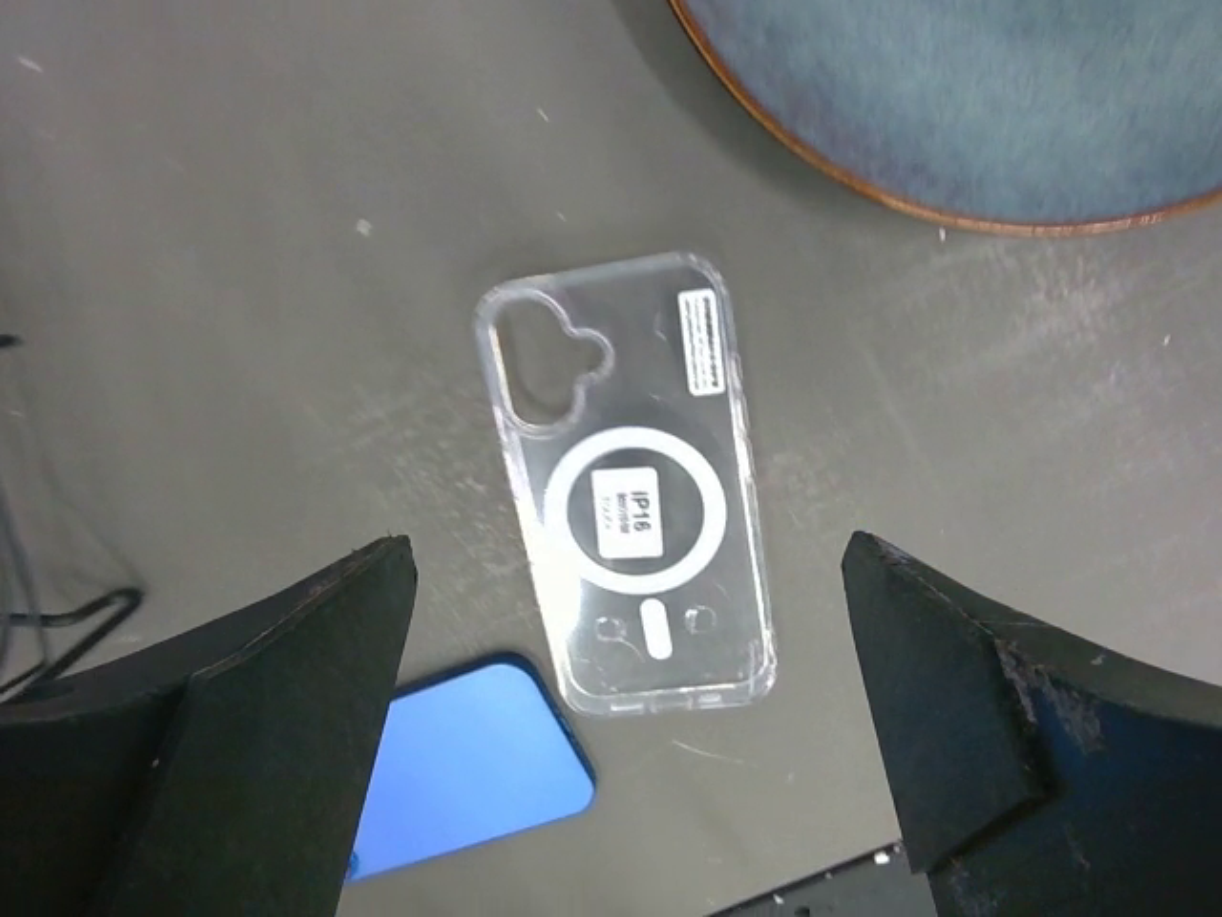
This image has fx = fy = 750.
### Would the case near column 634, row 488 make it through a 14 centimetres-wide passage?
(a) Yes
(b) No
a

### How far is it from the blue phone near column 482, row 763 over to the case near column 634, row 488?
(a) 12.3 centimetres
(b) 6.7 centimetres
a

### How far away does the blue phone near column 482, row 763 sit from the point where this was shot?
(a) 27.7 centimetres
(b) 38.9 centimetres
a

